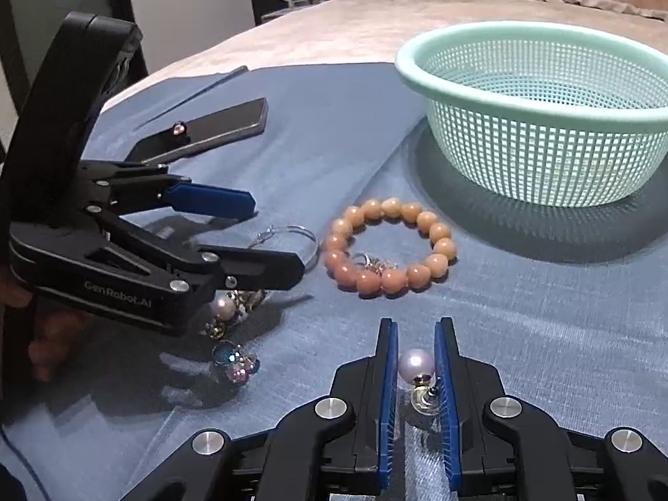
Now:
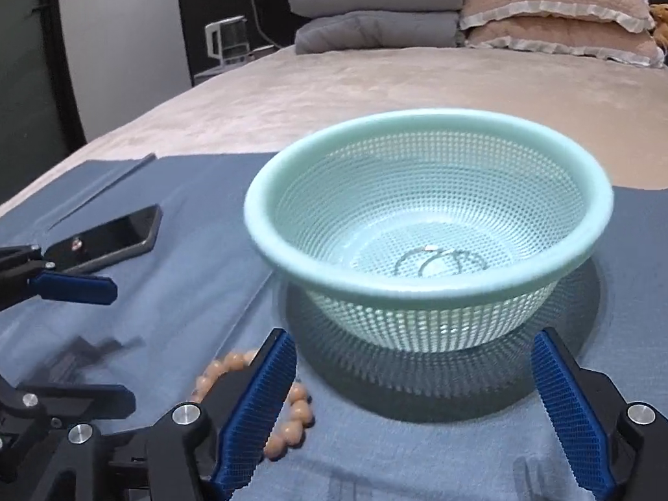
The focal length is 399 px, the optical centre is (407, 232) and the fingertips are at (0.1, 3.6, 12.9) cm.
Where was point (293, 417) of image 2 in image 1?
[439, 250]
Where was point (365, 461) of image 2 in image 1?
[510, 292]
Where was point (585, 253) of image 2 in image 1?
out of view
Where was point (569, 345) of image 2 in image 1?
out of view
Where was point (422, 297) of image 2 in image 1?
[567, 116]
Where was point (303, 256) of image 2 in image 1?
[459, 87]
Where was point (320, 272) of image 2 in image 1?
[477, 95]
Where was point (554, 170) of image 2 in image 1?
[651, 78]
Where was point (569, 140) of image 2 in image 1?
[663, 54]
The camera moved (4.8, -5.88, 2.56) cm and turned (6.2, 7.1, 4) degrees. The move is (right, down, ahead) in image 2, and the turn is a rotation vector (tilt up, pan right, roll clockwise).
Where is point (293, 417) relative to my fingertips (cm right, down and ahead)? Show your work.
Match in image 1: (439, 250)
Lens distortion: too large to triangulate
Depth by eye ≈ 17.4 cm
Right of the camera ≈ -5.6 cm
Down from the camera ≈ 9.0 cm
Offset = (right, down, depth) - fingertips = (-5.6, 9.0, 17.4) - (0.1, 3.6, 12.9) = (-5.7, 5.4, 4.5) cm
If I closed now, would that point be between the fingertips? no
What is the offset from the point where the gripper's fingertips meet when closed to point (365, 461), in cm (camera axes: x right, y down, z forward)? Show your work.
Match in image 1: (510, 292)
Lens distortion: too large to triangulate
Depth by eye ≈ 15.8 cm
Right of the camera ≈ -1.9 cm
Down from the camera ≈ 10.3 cm
Offset = (right, down, depth) - fingertips = (-1.9, 10.3, 15.8) - (0.1, 3.6, 12.9) = (-2.0, 6.7, 2.9) cm
If I closed now, would that point be between the fingertips? no
